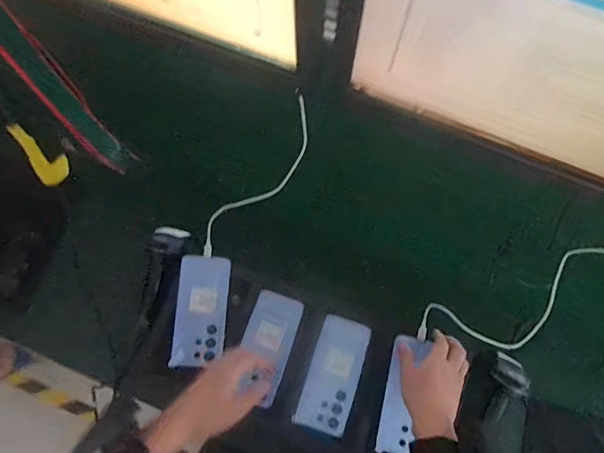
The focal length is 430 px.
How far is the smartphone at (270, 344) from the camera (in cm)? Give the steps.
Edges: (295, 300), (259, 406)
Real span across the line of sight ~ 17.7 cm
Apparent span = sqrt((295 - 259)**2 + (406 - 300)**2) = 112 px
Depth = focal length * real span / apparent span = 430 * 17.7 / 112 = 68.0 cm
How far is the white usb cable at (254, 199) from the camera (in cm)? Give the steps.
Edges: (306, 113), (202, 256)
Real span across the line of sight ~ 25.6 cm
Apparent span = sqrt((306 - 202)**2 + (256 - 113)**2) = 177 px
Depth = focal length * real span / apparent span = 430 * 25.6 / 177 = 62.2 cm
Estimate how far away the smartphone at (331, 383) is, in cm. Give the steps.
Edges: (351, 320), (315, 430)
Real span across the line of sight ~ 18.0 cm
Apparent span = sqrt((351 - 315)**2 + (430 - 320)**2) = 116 px
Depth = focal length * real span / apparent span = 430 * 18.0 / 116 = 66.7 cm
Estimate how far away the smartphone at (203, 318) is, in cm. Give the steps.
Edges: (208, 256), (194, 367)
Real span across the line of sight ~ 17.6 cm
Apparent span = sqrt((208 - 194)**2 + (367 - 256)**2) = 112 px
Depth = focal length * real span / apparent span = 430 * 17.6 / 112 = 67.6 cm
